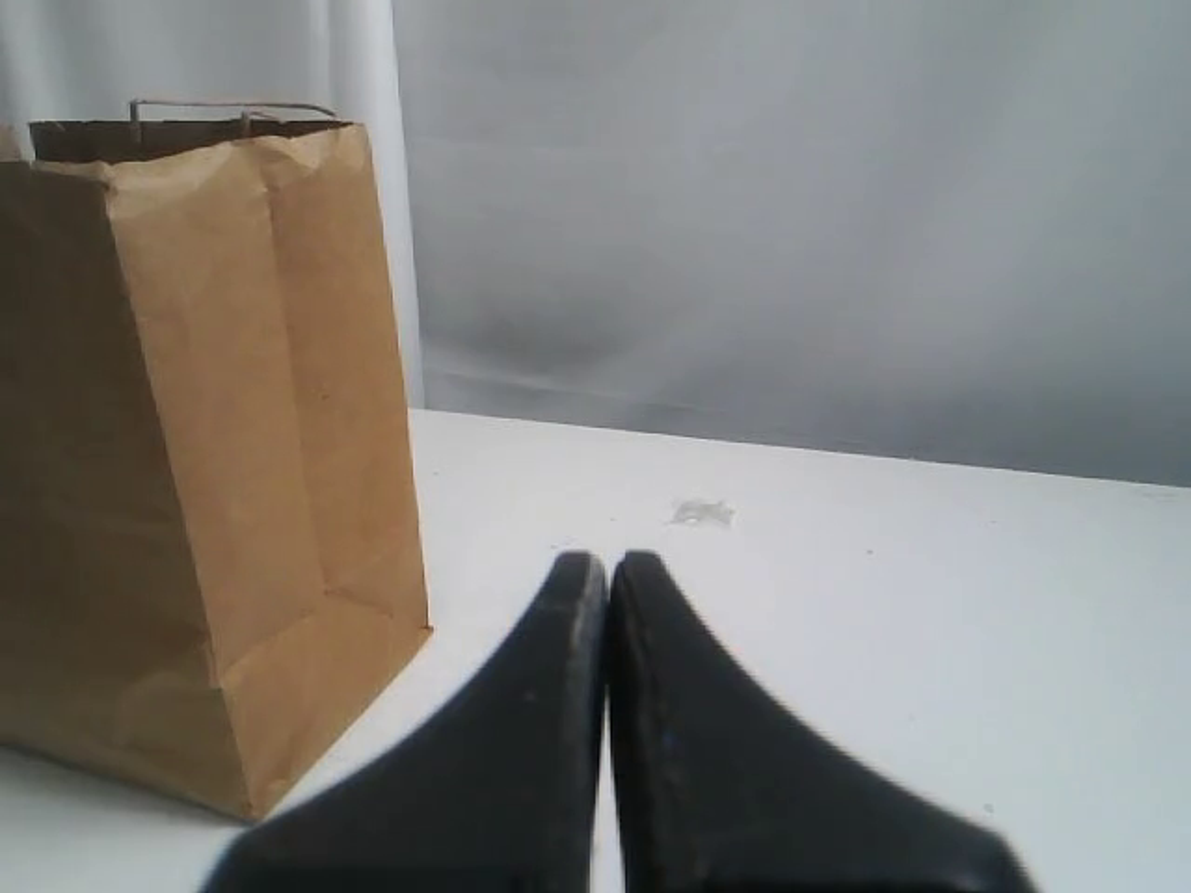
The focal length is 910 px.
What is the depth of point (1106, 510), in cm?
61.8
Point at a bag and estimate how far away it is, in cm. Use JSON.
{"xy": [207, 449], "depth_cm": 34.2}
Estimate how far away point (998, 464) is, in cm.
78.9
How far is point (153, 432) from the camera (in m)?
0.32
